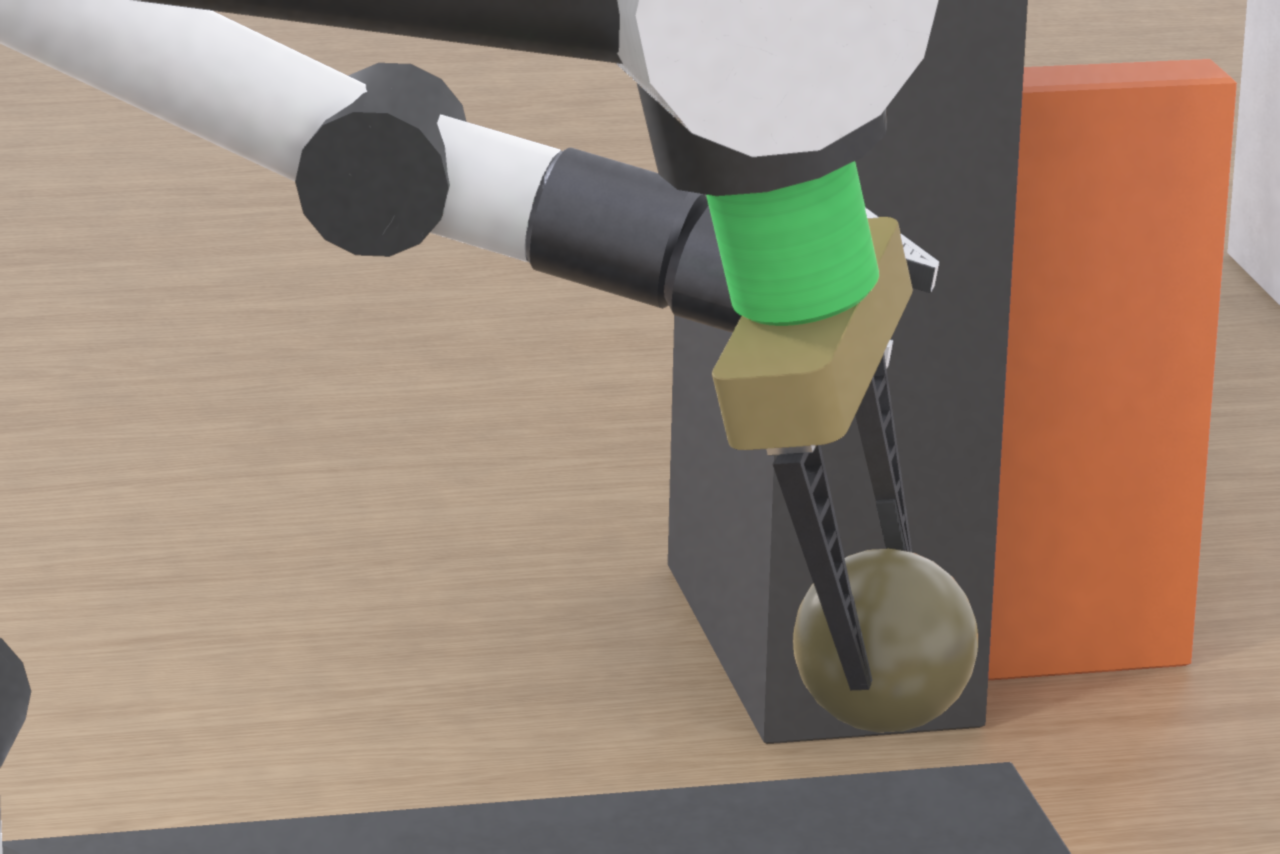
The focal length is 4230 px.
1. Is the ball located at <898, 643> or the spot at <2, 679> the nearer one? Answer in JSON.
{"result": "ball located at <898, 643>"}
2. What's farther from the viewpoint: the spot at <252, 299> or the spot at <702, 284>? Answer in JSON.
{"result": "spot at <252, 299>"}
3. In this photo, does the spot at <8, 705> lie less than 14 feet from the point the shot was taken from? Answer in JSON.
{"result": true}
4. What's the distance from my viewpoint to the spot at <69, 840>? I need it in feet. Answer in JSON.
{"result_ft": 6.2}
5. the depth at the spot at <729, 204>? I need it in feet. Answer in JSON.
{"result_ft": 4.7}
